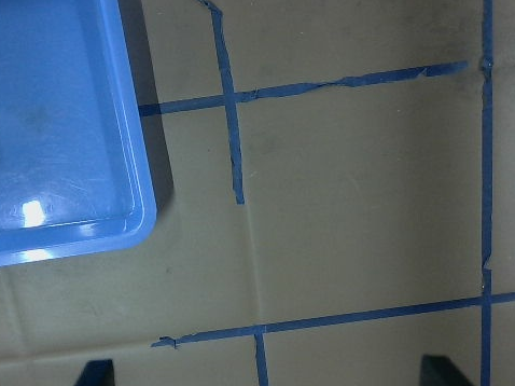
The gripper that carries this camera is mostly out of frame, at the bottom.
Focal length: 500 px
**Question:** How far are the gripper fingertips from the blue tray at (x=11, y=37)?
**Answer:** roughly 399 mm

